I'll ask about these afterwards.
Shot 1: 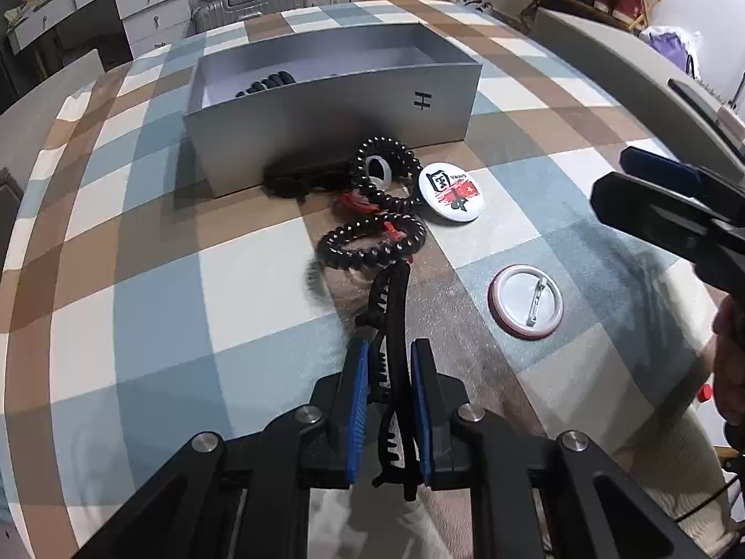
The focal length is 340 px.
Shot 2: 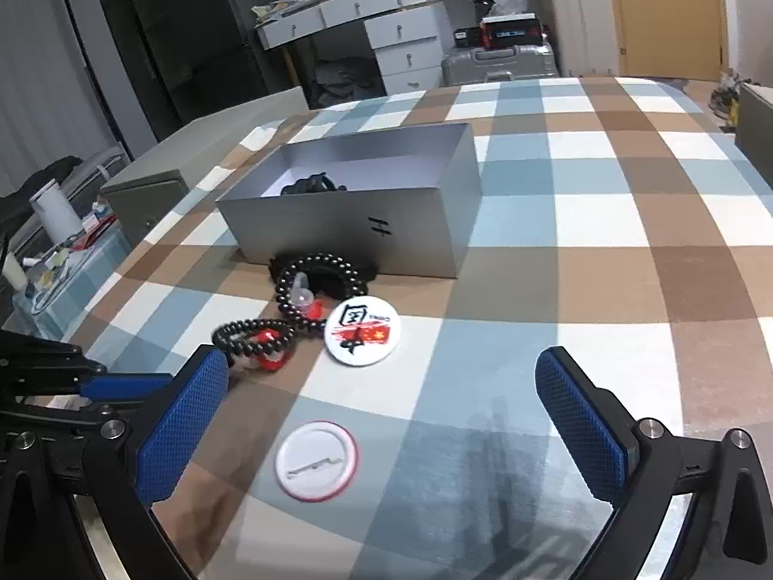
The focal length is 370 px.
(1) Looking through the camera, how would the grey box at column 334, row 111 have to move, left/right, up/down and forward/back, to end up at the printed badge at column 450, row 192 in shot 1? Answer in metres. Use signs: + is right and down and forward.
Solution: [0.067, 0.045, 0.013]
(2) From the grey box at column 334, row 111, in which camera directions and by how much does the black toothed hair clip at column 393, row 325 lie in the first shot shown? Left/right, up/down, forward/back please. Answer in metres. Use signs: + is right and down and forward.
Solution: [0.033, 0.110, -0.053]
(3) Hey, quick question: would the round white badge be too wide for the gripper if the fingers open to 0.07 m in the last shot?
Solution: No.
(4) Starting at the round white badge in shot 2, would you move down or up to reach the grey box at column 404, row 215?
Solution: up
